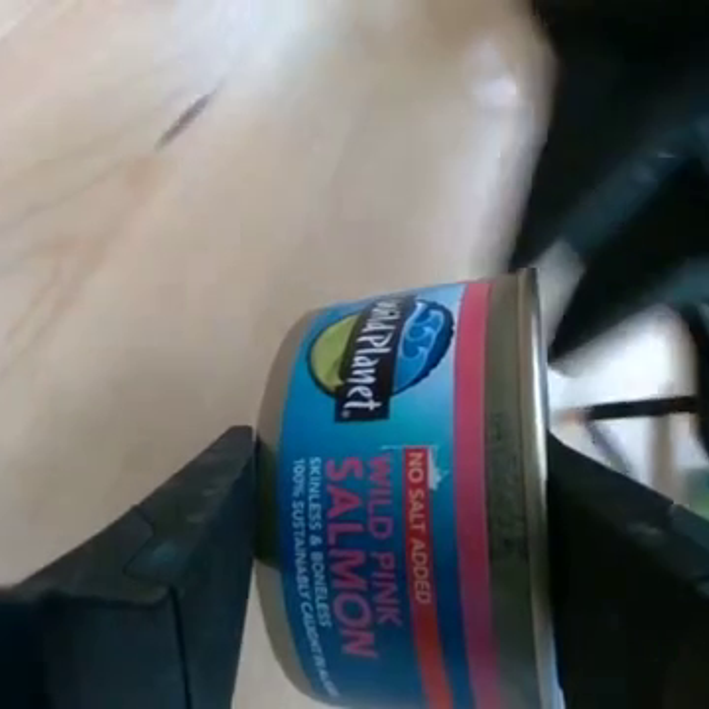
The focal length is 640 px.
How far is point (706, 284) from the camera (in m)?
0.18
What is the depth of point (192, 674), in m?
0.07
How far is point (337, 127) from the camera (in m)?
0.22
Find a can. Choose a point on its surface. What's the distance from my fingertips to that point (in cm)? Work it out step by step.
Where the fingertips would meet: at (371, 465), depth ≈ 10.9 cm
Can: at (400, 570), depth ≈ 8.3 cm
Ahead = object depth - fingertip depth = 8.3 - 10.9 = -2.6 cm
Right of the fingertips ≈ 0.1 cm
Down from the fingertips ≈ 0.9 cm
Total distance = √(ahead² + right² + down²) = √((-2.6)² + 0.1² + 0.9²) = 2.8 cm
